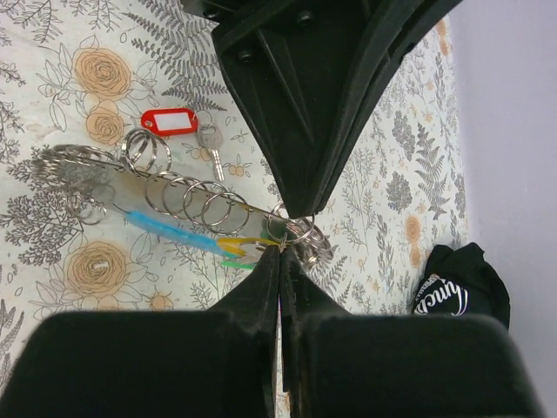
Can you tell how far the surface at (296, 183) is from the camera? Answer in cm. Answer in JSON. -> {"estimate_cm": 15.0}
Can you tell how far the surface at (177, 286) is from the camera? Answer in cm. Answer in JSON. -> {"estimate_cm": 27.6}
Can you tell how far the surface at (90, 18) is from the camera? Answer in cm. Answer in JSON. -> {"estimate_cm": 25.1}
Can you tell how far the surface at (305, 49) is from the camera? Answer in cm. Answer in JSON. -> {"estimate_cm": 13.1}
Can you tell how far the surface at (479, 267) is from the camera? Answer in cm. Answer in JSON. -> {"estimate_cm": 50.9}
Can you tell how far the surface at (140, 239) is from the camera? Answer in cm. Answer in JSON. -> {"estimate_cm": 26.1}
